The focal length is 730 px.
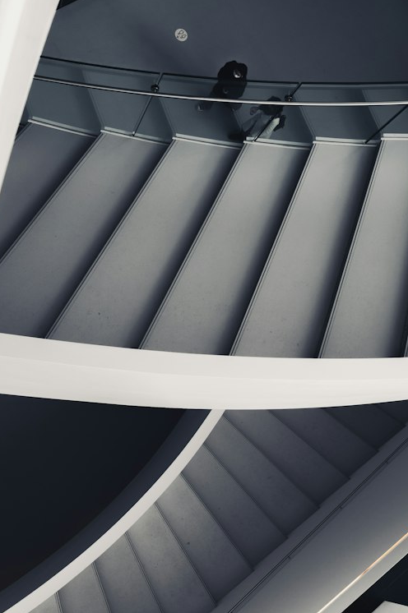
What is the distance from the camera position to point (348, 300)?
18.4 ft

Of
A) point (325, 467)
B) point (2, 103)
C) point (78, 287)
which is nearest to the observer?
point (2, 103)

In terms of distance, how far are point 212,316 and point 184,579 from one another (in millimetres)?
3889

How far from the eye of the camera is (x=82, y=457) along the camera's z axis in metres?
8.72

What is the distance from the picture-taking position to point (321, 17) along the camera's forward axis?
35.7ft

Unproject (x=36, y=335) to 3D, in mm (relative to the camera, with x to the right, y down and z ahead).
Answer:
(-1117, 213, 5060)

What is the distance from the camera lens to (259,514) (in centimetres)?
812

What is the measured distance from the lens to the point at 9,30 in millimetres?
2840

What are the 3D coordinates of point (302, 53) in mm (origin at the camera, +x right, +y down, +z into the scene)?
(1394, -3480, 10618)

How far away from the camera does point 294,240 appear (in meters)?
5.94

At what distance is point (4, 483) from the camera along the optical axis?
338 inches

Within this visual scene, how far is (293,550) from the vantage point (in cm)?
758

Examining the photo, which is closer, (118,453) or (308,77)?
(118,453)

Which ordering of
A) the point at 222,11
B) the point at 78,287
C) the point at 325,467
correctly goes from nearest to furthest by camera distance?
1. the point at 78,287
2. the point at 325,467
3. the point at 222,11

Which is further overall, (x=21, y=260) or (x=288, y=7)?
(x=288, y=7)

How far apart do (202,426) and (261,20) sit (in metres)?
6.26

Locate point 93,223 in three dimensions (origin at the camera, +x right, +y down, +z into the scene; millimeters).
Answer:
(-818, -599, 5727)

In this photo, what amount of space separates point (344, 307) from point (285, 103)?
5.51ft

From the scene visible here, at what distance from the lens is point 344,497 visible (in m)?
7.72

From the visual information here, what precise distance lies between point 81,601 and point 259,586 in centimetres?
212

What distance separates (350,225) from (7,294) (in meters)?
2.83

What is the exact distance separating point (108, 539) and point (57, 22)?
6.21 metres

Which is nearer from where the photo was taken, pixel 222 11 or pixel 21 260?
pixel 21 260
